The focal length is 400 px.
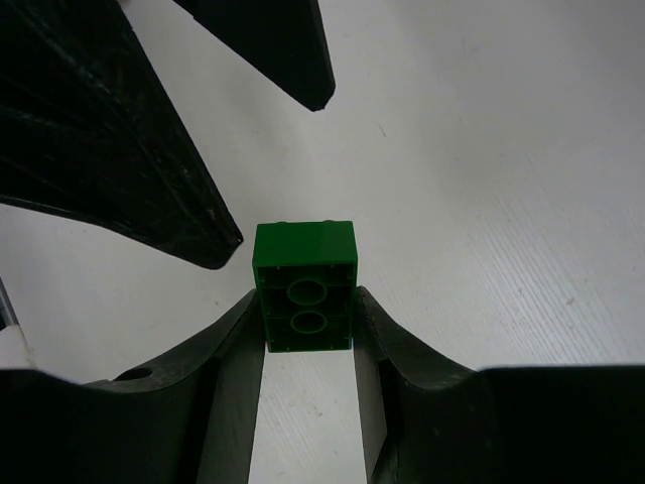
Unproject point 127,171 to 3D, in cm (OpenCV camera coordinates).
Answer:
(-3.7, -1.4, 7.5)

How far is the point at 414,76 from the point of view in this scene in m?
0.336

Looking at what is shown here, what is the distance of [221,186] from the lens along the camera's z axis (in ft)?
1.217

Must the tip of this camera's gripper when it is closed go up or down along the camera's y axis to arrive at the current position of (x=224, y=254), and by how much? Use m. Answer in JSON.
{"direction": "up", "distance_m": 0.017}

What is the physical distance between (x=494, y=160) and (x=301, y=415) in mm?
271

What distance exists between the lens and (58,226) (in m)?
0.409

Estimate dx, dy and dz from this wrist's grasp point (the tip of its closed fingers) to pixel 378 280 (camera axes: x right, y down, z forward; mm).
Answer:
(51, 11, 190)

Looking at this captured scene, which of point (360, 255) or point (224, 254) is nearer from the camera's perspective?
point (224, 254)

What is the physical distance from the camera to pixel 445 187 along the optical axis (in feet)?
1.080

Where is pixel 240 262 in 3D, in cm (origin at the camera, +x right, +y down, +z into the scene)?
(-7.7, 1.6, 36.5)

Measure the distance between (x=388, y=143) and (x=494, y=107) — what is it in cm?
8.9

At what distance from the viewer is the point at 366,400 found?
10.4 cm

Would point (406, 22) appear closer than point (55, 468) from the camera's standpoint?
No

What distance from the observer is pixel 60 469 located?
0.126 ft

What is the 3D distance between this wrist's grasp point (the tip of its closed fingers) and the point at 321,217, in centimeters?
20.6

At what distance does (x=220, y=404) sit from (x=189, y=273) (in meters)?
0.315

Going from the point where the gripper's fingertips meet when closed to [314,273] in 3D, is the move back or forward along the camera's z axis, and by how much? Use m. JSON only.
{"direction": "back", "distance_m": 0.026}

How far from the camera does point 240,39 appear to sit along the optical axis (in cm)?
14.2

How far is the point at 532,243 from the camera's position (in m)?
0.314

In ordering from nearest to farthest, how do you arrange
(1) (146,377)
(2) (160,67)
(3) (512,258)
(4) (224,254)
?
(1) (146,377)
(4) (224,254)
(3) (512,258)
(2) (160,67)

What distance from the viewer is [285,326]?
0.463 ft

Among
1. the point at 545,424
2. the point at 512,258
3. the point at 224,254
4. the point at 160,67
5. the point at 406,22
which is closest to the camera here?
the point at 545,424

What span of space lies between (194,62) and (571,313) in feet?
1.307

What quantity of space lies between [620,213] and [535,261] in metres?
0.071

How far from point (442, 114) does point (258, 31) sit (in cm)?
23.0

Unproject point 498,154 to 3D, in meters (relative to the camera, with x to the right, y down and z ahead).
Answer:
(0.141, -0.073, 0.321)
